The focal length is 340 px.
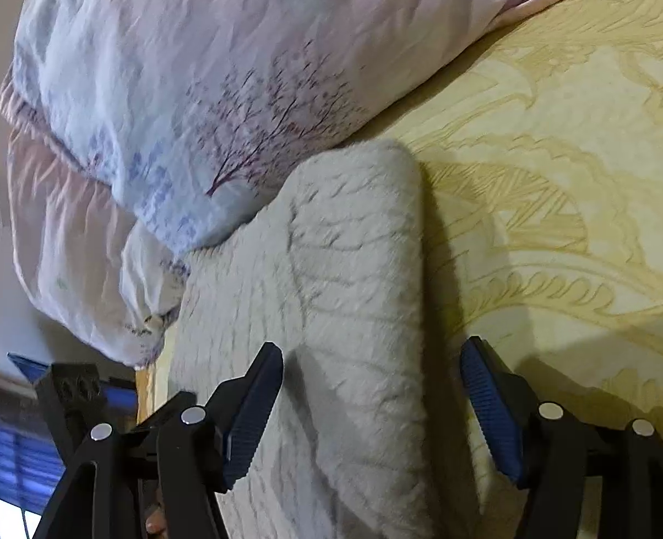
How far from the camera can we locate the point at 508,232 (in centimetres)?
11.5

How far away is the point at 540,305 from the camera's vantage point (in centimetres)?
9.9

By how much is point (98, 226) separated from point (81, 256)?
0.063 meters

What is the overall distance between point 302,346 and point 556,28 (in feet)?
0.633

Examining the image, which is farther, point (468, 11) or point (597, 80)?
point (468, 11)

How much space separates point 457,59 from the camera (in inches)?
6.16

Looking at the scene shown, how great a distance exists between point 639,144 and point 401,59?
0.395ft

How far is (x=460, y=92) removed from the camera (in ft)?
0.490

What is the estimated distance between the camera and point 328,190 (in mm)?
151

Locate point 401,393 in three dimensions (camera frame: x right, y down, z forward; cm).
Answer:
(2.1, 3.9, 10.0)

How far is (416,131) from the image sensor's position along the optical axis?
0.552ft

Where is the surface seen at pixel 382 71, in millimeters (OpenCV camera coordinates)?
(24, -103, 154)

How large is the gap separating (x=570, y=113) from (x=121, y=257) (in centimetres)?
47.9

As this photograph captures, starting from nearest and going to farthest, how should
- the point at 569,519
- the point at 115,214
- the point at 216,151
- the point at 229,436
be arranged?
the point at 569,519 → the point at 229,436 → the point at 216,151 → the point at 115,214

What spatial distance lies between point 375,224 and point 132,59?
0.182 meters

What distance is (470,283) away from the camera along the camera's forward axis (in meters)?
0.123

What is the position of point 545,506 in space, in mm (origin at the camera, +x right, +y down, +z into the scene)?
(38, 46, 43)

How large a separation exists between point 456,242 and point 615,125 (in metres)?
0.083

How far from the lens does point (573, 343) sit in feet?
0.282

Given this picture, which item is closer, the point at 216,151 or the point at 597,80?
the point at 597,80

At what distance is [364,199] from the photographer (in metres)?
0.134

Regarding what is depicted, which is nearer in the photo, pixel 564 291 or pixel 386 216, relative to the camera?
pixel 564 291

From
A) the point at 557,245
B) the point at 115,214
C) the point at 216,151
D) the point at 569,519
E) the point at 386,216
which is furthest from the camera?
the point at 115,214
